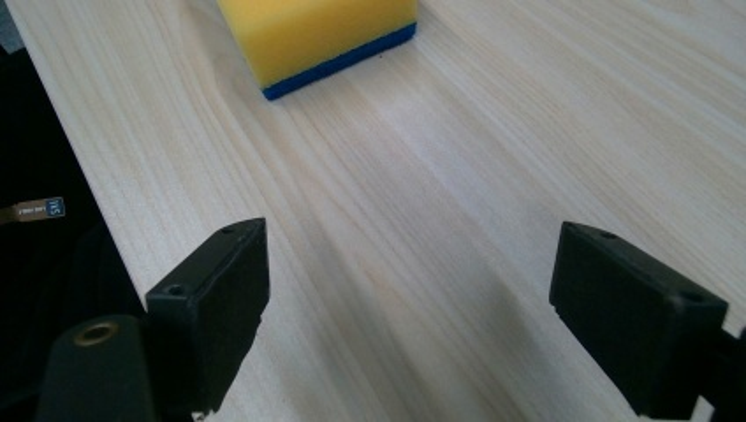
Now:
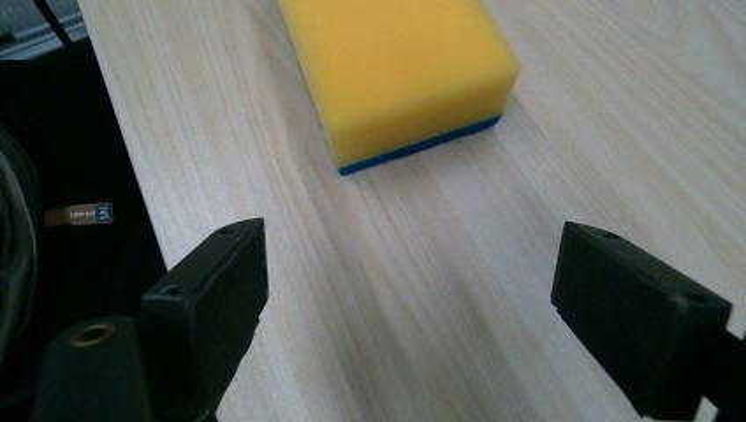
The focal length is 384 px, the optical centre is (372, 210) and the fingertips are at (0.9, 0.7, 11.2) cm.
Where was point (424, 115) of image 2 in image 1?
[333, 18]
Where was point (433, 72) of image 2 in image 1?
out of view
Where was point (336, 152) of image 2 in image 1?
[254, 67]
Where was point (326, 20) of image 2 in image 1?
out of view
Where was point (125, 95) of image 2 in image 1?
[50, 61]
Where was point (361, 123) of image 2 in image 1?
[269, 27]
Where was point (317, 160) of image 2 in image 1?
[245, 92]
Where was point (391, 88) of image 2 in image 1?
out of view
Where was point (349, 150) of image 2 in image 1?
[266, 64]
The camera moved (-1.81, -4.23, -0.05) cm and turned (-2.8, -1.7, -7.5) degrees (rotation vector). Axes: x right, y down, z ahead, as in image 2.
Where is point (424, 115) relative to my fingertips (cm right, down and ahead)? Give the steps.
In image 1: (333, 18)
Lens distortion: small
Corrected for the turn = (333, 18) rotated by (2.8, 1.7, 7.5) degrees = (371, -9)
Shift in y = -9 − 115 = -124 px
Pixels from centre = -9 − 210 = -219 px
Depth = (focal length × move down − pixels from centre × move ahead) ÷ shift = (384 × (-4.23) − (-219) × (-0.05)) ÷ (-124) = (-1624.32 − 10.95) ÷ (-124) = -1635.27 ÷ (-124) = 13.2 cm
Right of the camera = (x − centre x) × depth ÷ focal length = (424 − 372) × 13.2 ÷ 384 = 1.8 cm
Down from the camera = (y − centre y) × depth ÷ focal length = (115 − 210) × 13.2 ÷ 384 = -3.3 cm
Offset = (right, down, depth) − fingertips = (1.8, -3.3, 13.2) − (0.9, 0.7, 11.2) = (0.9, -4.0, 2.0) cm
Between the fingers? no
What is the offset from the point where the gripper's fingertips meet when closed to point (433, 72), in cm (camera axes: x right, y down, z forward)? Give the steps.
In image 1: out of view, so can't triangulate
Estimated depth ≈ 12.7 cm
Right of the camera = (x − centre x) × depth ÷ focal length = (433 − 372) × 12.7 ÷ 384 = 2.0 cm
Down from the camera = (y − centre y) × depth ÷ focal length = (72 − 210) × 12.7 ÷ 384 = -4.6 cm
Offset = (right, down, depth) − fingertips = (2.0, -4.6, 12.7) − (0.9, 0.7, 11.2) = (1.1, -5.3, 1.5) cm
Between the fingers? no
